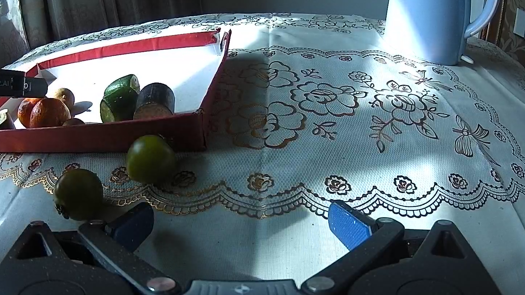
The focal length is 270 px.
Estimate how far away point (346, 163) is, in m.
0.19
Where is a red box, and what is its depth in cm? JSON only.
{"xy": [184, 129], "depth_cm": 19.6}
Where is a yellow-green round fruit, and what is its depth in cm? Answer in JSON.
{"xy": [150, 155], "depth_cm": 17.0}
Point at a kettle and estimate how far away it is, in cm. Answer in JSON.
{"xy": [428, 25], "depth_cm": 32.2}
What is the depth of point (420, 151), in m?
0.19
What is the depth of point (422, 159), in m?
0.18
